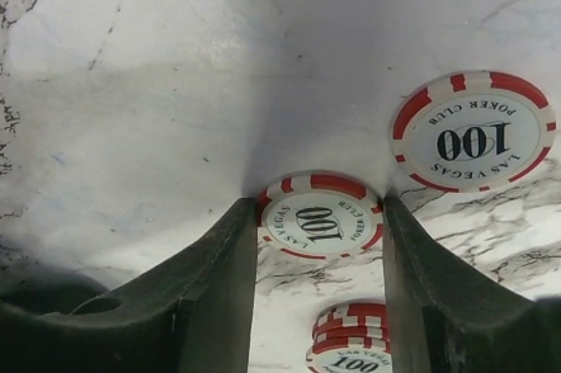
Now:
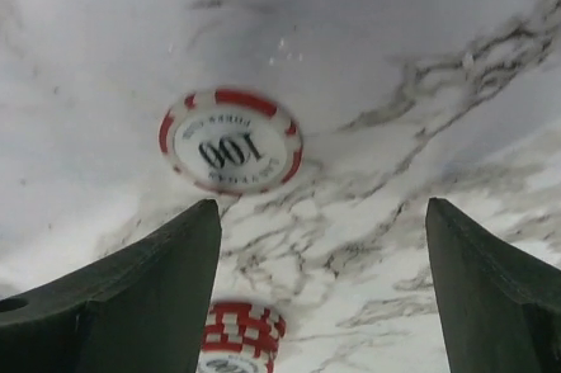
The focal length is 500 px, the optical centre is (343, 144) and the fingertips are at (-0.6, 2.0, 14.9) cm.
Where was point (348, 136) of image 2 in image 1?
out of view
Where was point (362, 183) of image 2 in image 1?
out of view
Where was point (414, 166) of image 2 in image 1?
out of view
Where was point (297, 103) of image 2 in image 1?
out of view
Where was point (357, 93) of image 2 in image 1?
out of view
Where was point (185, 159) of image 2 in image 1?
[416, 146]
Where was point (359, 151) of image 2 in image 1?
out of view
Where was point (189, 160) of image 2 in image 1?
[420, 148]
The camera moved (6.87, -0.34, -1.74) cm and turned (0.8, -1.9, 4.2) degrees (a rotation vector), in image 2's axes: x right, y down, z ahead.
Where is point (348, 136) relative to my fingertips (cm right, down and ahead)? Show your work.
Same point in image 1: out of view, so can't triangulate
Depth ≈ 14.1 cm
Right of the camera = (x − centre x) × depth ÷ focal length = (348 − 343) × 14.1 ÷ 500 = 0.1 cm
Down from the camera = (y − centre y) × depth ÷ focal length = (136 − 144) × 14.1 ÷ 500 = -0.2 cm
From the fingertips = (right, down, depth) − fingertips = (0.1, -0.2, 14.1) − (-0.6, 2.0, 14.9) = (0.7, -2.2, -0.8) cm
Between the fingers? no
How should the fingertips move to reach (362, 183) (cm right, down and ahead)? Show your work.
Same point in image 1: out of view, so can't triangulate
Depth ≈ 15.5 cm
Right of the camera = (x − centre x) × depth ÷ focal length = (362 − 343) × 15.5 ÷ 500 = 0.6 cm
Down from the camera = (y − centre y) × depth ÷ focal length = (183 − 144) × 15.5 ÷ 500 = 1.2 cm
From the fingertips = (right, down, depth) − fingertips = (0.6, 1.2, 15.5) − (-0.6, 2.0, 14.9) = (1.2, -0.8, 0.6) cm
Between the fingers? maybe
